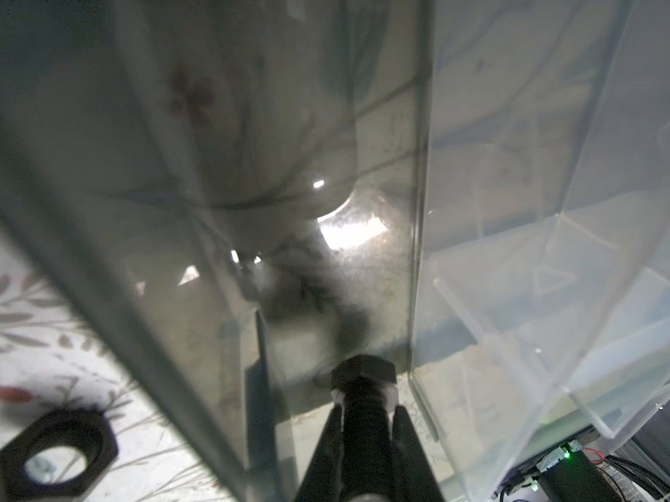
> Where along the depth axis is the black bolt at (363,384), counting from the camera?
Approximately 9.8 centimetres.
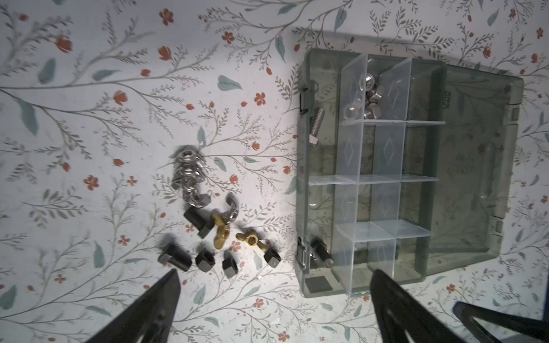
> Where along the depth axis is the black bolt at (322,252), counting from the camera?
Approximately 28.3 centimetres.
